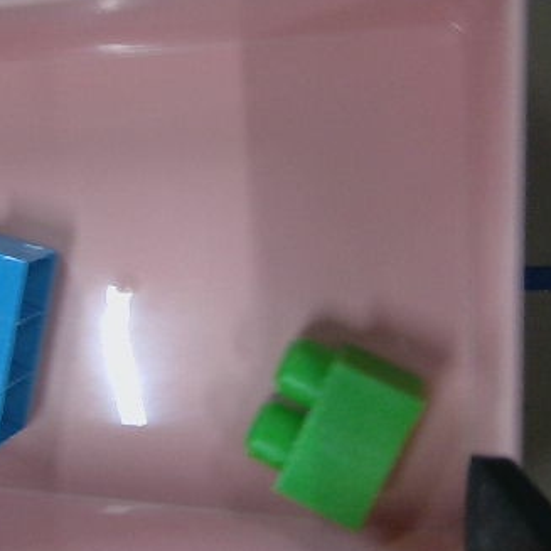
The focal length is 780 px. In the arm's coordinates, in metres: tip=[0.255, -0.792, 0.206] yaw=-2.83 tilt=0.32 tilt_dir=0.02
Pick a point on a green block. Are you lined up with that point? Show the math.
Green block: at (342, 428)
Spot straight below the gripper: (329, 314)
Error right in the image ≈ 0.009 m
Error up in the image ≈ -0.042 m
Image right, in the arm's axes = (cos(yaw), sin(yaw)) = (cos(-2.83), sin(-2.83)) = (-0.952, -0.307)
Image up, in the arm's axes = (-sin(yaw), cos(yaw)) = (0.307, -0.952)
Move = error right × image right + error up × image up = 0.009 × (-0.952, -0.307) + (-0.042) × (0.307, -0.952) = (-0.021, 0.037) m
Goal = tip + move = (0.255, -0.792) + (-0.021, 0.037) = (0.234, -0.755) m
Length of the move = √((-0.021)² + 0.037²) = 0.043 m
Lined up (within 0.02 m)? 0.043 ≥ 0.02, so no
